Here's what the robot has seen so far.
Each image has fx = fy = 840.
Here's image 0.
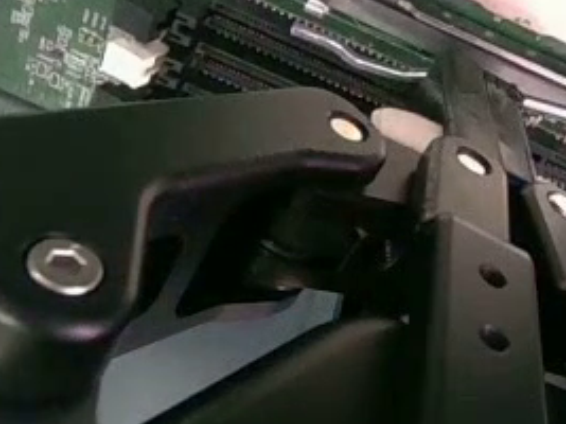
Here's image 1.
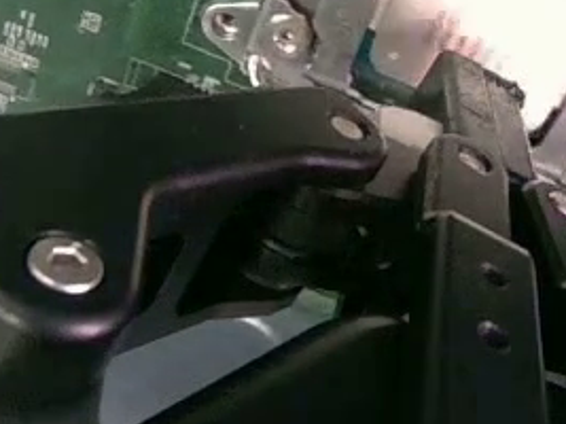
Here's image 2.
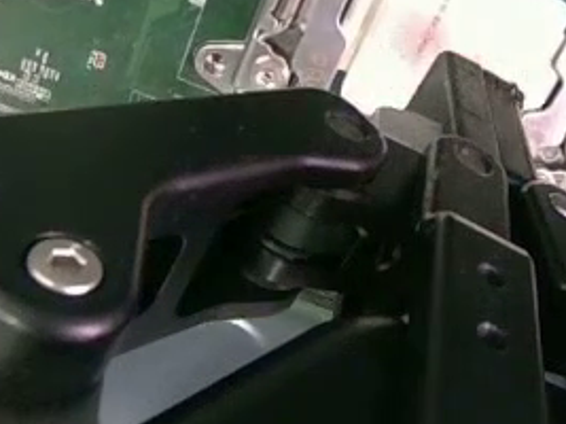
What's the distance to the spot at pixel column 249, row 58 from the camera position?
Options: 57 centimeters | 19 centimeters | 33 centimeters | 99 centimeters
19 centimeters
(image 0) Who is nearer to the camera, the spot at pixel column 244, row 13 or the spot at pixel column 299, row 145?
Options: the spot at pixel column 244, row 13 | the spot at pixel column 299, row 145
the spot at pixel column 299, row 145
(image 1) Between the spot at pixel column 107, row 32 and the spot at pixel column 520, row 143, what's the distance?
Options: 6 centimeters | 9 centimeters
9 centimeters
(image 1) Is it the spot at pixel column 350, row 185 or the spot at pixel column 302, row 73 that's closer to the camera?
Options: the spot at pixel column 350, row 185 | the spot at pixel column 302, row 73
the spot at pixel column 350, row 185
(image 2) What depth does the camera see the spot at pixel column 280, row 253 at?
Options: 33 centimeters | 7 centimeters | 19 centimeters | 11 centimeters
11 centimeters
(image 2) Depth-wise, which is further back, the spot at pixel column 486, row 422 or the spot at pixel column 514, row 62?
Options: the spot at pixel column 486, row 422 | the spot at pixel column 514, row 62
the spot at pixel column 514, row 62
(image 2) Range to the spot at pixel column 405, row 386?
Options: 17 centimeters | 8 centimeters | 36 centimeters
8 centimeters
